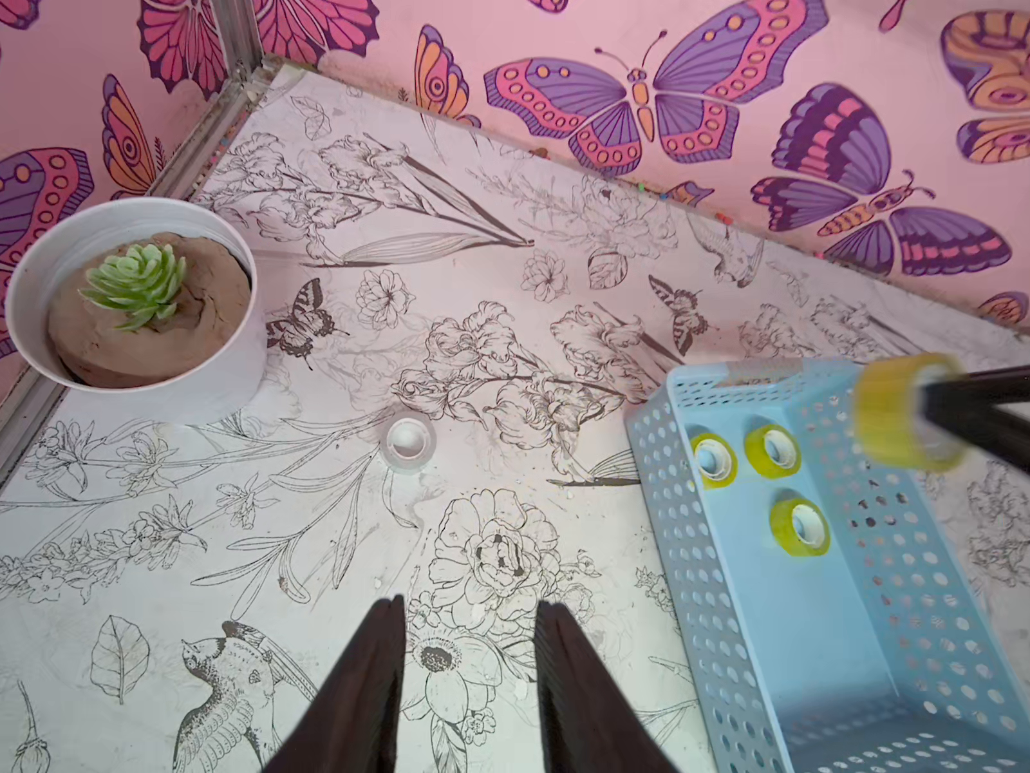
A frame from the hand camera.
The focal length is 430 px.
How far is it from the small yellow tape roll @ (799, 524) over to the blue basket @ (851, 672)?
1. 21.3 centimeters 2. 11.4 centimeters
2
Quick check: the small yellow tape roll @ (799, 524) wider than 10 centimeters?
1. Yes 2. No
2
